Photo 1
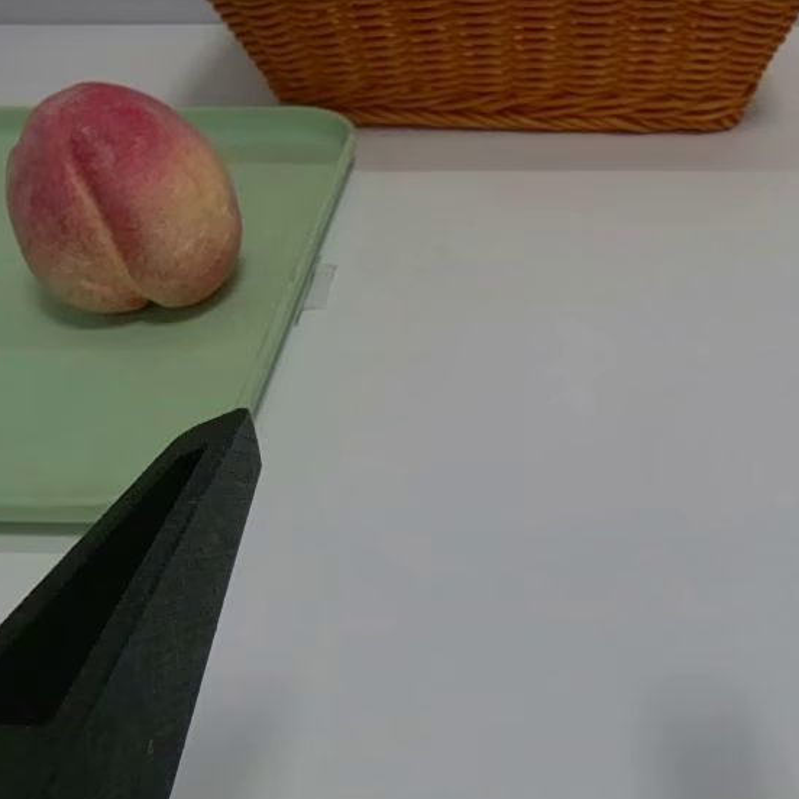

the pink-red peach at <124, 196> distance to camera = 11 in
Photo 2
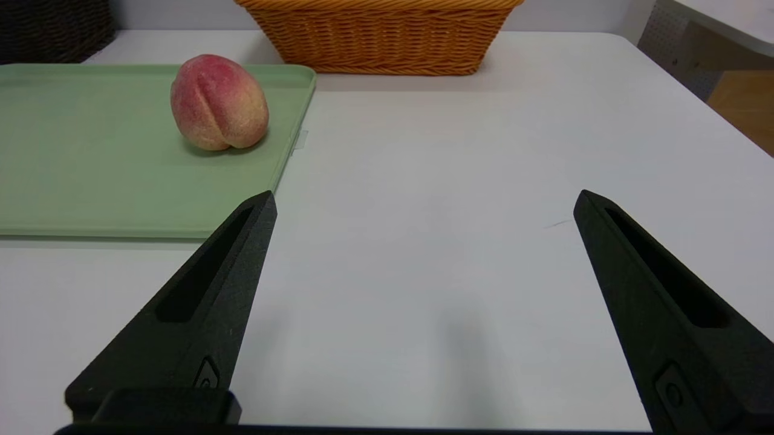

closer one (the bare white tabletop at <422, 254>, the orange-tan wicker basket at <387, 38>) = The bare white tabletop
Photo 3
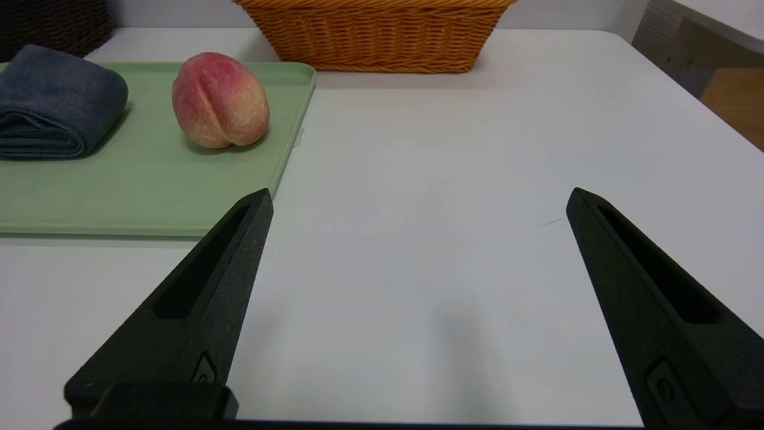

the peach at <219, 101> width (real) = 3 in
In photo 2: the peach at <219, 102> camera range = 11 in
